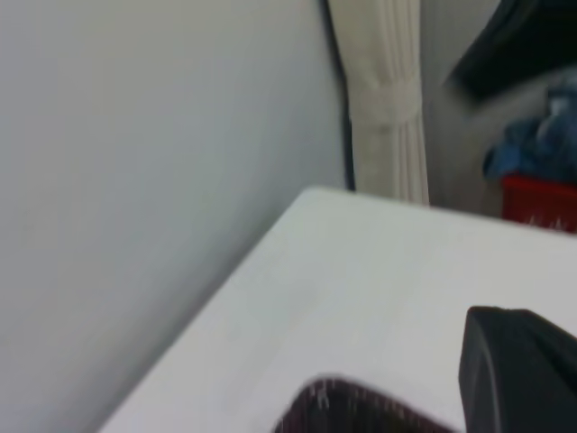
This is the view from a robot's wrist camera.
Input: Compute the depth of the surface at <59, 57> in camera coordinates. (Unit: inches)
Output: The depth is 23.0 in.
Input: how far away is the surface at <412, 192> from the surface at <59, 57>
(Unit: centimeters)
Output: The distance is about 81.1 cm.
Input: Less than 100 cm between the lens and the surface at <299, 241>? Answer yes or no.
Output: yes
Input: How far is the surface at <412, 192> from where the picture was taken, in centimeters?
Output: Estimated at 121.0 cm.
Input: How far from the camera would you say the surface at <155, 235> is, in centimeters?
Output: Depth: 77.3 cm.
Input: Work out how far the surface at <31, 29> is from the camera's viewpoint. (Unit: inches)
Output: Roughly 21.7 in.
